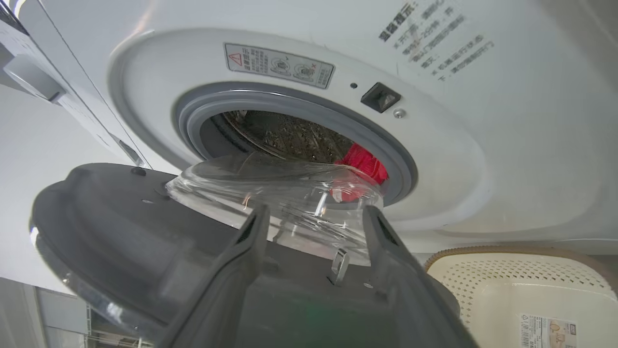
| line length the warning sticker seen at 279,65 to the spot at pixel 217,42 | 45 mm |
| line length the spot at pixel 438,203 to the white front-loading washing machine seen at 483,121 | 214 mm |
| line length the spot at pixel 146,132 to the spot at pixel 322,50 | 296 mm |
